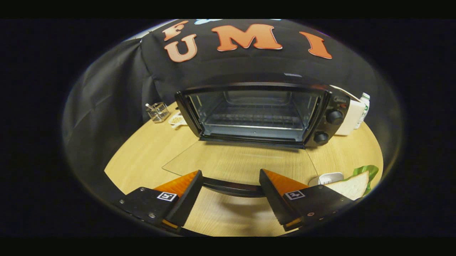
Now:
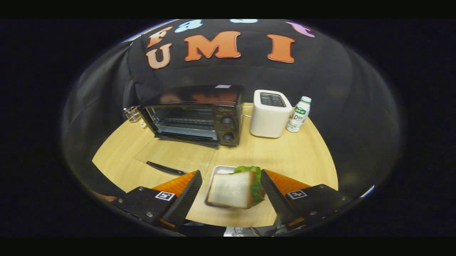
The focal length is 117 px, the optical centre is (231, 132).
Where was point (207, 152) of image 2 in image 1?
[286, 158]
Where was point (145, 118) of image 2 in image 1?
[187, 113]
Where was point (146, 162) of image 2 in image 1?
hidden
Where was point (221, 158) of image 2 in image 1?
[308, 164]
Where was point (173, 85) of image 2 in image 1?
[207, 78]
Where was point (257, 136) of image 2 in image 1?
hidden
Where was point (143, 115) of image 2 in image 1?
[185, 108]
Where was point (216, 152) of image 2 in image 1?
[298, 157]
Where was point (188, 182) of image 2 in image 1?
on the gripper
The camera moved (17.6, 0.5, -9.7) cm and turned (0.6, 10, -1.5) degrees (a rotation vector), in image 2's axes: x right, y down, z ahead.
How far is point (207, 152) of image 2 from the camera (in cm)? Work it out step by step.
Match in image 1: (286, 158)
Lens distortion: too large to triangulate
Depth ≈ 39.3 cm
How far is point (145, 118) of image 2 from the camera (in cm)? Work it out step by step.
Match in image 1: (187, 113)
Lens distortion: too large to triangulate
Depth ≈ 37.7 cm
